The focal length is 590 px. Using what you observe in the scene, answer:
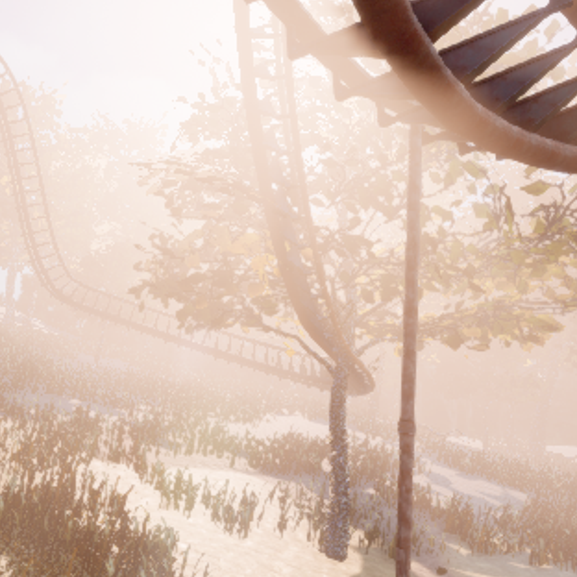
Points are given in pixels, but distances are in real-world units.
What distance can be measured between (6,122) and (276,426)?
91.7 feet

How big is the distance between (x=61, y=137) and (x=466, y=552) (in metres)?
49.1

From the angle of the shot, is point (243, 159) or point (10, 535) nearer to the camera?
point (10, 535)

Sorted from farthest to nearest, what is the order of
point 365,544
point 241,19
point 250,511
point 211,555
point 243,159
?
1. point 365,544
2. point 250,511
3. point 243,159
4. point 211,555
5. point 241,19

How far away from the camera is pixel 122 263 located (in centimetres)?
5136

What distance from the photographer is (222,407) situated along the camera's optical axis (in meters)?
45.2

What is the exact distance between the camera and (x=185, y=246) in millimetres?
18513

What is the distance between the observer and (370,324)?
2682cm

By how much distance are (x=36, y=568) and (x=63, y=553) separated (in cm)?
97

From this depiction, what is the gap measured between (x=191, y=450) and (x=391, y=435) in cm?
2312

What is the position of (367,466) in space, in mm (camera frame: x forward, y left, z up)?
(33082, -3888, -9610)

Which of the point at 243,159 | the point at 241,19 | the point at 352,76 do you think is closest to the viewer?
the point at 352,76

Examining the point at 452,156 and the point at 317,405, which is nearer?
the point at 452,156

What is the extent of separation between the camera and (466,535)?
26274mm

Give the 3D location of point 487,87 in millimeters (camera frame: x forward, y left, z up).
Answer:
(6695, -2020, 2119)

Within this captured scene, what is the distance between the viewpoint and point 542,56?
251 inches

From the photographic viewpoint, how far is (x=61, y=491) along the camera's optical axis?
58.2ft

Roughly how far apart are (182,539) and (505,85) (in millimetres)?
15858

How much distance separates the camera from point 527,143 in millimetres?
7215

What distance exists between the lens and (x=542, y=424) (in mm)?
64238

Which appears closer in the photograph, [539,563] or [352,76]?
[352,76]

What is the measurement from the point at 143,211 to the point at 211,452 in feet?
164

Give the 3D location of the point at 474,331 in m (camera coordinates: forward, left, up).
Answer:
(22.85, -6.43, -1.58)
